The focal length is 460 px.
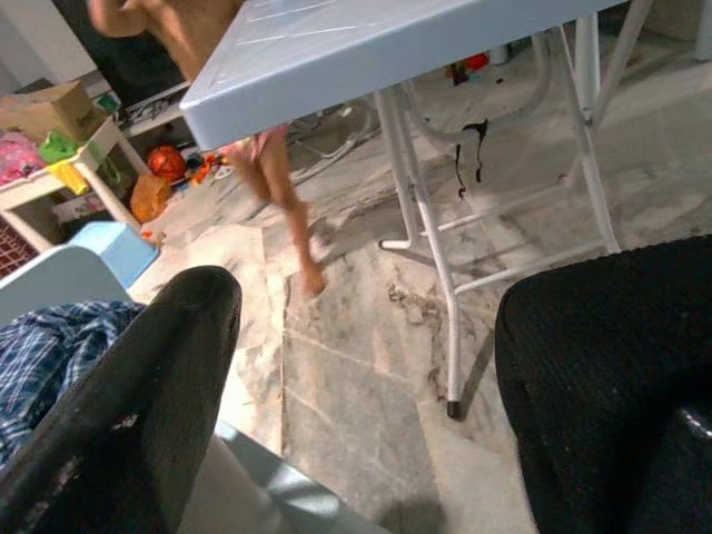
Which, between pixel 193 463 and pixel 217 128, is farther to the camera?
pixel 217 128

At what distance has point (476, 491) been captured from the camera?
778mm

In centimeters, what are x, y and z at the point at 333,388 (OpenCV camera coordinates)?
(-6.1, 27.9, 102.3)

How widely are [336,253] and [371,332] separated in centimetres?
35.6

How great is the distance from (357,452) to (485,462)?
0.25 meters

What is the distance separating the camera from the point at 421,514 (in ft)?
2.56

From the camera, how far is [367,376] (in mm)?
1018

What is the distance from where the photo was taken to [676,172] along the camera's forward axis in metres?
1.16

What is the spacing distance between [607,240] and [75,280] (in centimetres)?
90.9

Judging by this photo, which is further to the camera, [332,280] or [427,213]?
[332,280]

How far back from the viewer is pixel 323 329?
3.825 ft

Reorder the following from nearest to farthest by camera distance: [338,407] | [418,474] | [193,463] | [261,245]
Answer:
[193,463], [418,474], [338,407], [261,245]

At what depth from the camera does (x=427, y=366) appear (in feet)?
3.24

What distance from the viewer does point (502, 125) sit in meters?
0.85

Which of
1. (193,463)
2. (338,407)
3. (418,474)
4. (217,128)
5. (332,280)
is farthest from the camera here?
(332,280)

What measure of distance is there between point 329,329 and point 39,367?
2.729ft

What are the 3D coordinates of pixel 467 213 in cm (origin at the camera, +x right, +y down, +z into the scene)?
(31.3, -15.1, 132.1)

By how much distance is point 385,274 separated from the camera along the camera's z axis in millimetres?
1248

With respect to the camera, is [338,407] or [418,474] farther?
[338,407]

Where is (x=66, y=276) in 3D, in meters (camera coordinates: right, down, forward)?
(-0.360, 0.014, 0.552)

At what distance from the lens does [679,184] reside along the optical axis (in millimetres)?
1132

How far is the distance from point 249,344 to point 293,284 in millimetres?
225

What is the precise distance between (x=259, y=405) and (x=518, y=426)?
1046 mm
